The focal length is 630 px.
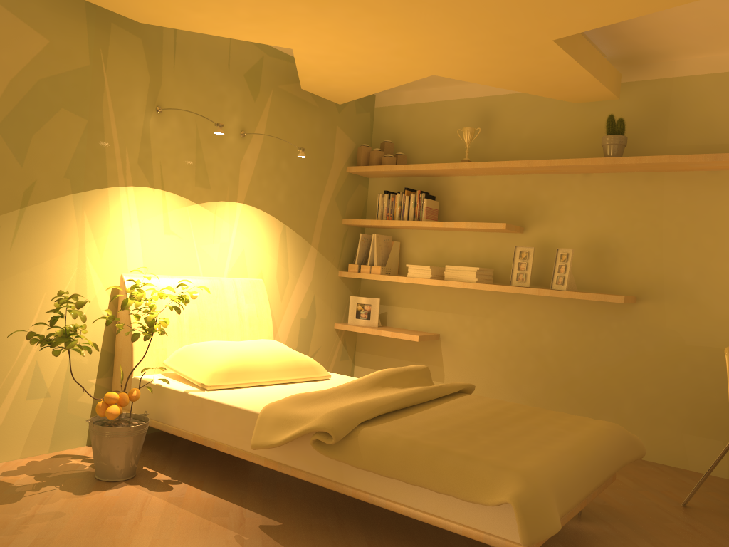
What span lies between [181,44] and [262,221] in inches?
46.2

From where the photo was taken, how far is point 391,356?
4.88 meters

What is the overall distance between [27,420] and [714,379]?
3637 mm

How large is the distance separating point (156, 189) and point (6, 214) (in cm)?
81

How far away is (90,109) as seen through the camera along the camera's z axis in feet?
10.3

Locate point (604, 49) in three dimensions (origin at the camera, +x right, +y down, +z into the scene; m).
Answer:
(1.40, -1.31, 3.68)

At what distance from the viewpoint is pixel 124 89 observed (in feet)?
10.7

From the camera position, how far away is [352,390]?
2935 mm

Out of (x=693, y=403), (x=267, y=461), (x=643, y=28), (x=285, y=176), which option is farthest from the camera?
(x=285, y=176)

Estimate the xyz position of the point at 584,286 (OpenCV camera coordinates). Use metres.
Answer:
(1.40, 0.08, 4.04)

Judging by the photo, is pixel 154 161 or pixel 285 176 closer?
pixel 154 161

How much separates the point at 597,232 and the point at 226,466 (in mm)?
2629

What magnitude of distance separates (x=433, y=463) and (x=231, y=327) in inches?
76.6

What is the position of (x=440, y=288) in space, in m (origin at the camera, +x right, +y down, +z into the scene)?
(0.56, 0.11, 4.65)

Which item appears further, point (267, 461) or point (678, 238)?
point (678, 238)

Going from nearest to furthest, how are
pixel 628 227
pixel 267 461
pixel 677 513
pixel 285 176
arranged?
pixel 267 461
pixel 677 513
pixel 628 227
pixel 285 176

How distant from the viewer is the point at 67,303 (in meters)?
2.58

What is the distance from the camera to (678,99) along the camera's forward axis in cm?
375

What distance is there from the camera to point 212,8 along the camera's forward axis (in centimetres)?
289

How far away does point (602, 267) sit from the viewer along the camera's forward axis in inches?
157

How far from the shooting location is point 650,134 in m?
3.84

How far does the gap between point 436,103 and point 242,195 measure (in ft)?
5.56

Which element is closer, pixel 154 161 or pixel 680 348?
pixel 154 161
